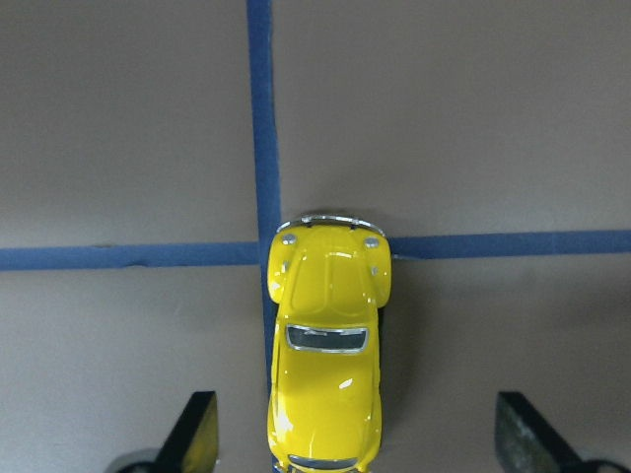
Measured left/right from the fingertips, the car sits 1.0 cm to the left.
